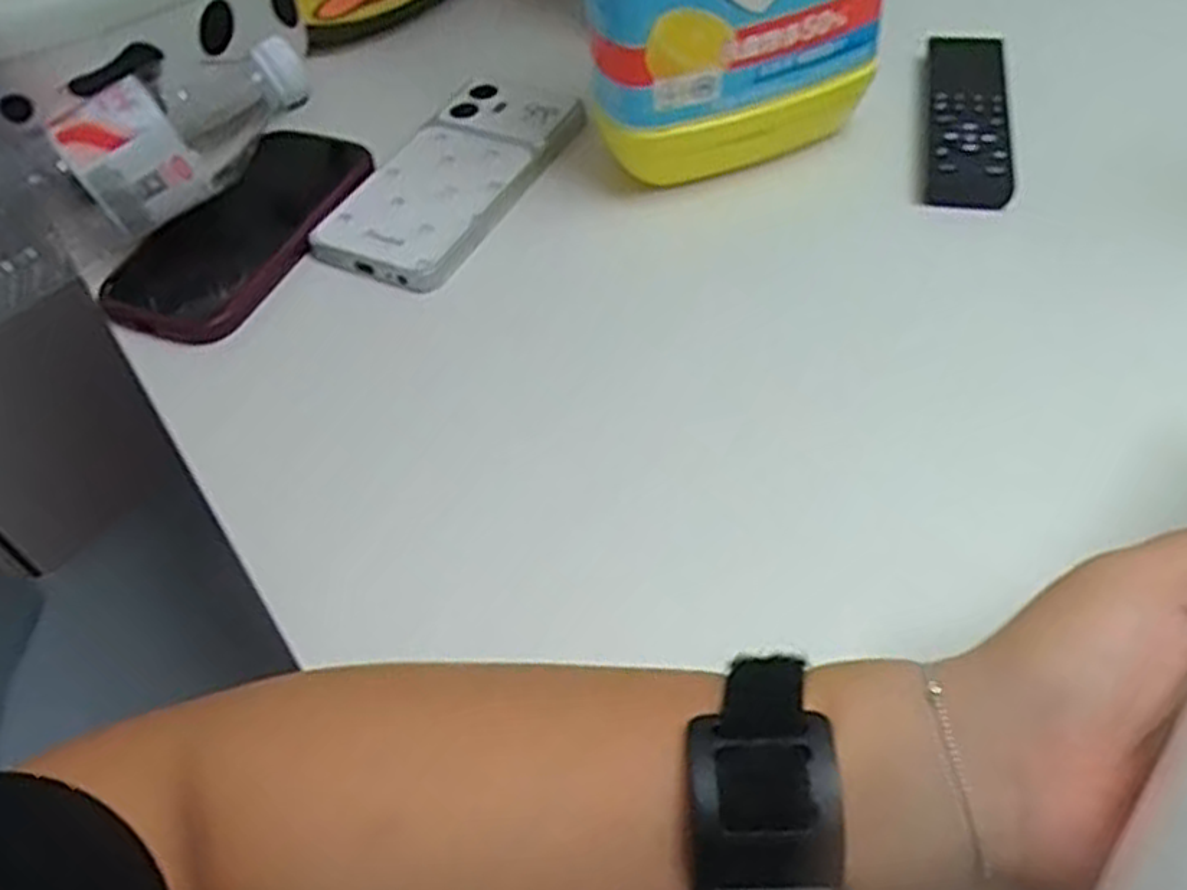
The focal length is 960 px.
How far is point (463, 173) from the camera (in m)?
0.51
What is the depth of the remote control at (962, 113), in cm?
50.7
